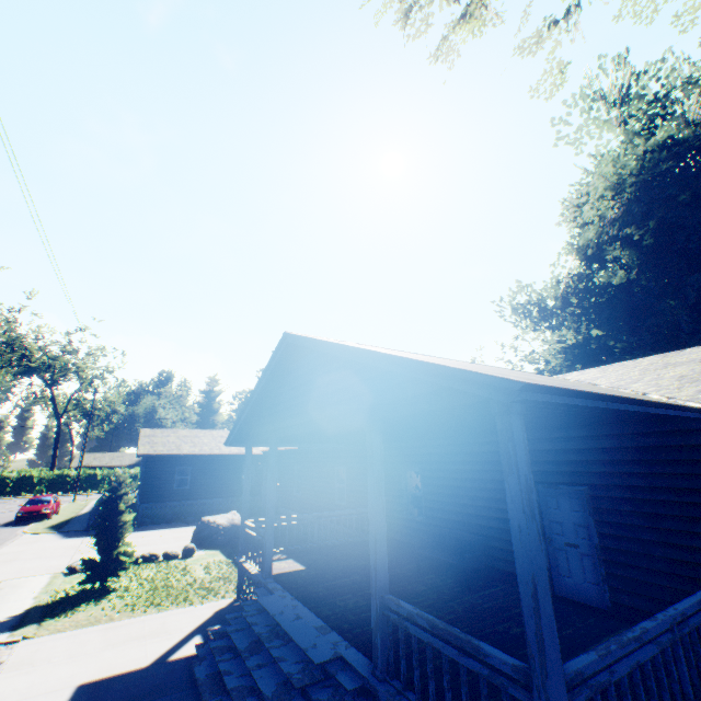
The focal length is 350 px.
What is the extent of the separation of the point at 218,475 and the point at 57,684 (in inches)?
881

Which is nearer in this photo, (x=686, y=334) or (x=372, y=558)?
(x=372, y=558)

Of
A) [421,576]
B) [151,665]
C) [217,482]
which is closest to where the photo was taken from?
[151,665]

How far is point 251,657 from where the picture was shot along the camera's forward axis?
600 cm

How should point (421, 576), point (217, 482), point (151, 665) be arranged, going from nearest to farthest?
point (151, 665) < point (421, 576) < point (217, 482)

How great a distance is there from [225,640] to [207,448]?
74.8 ft

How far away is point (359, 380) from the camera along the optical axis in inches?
242

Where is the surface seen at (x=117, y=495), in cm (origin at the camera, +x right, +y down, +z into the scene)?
(-803, 500, 1209)

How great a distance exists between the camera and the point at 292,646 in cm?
593

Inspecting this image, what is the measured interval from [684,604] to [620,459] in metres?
2.87

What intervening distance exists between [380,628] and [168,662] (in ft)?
17.8

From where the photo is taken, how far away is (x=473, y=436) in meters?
9.95

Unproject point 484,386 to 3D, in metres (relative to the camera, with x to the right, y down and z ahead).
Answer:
(1.24, 0.33, 3.24)

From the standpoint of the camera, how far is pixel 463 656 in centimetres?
375

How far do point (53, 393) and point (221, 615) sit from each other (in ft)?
223

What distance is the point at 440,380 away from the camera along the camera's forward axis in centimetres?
373

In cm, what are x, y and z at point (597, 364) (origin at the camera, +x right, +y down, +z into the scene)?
(1913, 106, 2714)

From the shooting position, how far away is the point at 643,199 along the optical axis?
17781 millimetres

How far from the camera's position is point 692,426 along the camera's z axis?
19.8ft

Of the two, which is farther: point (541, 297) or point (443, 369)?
point (541, 297)

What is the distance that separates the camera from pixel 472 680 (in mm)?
4770

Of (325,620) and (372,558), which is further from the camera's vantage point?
(325,620)

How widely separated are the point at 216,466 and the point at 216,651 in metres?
23.3
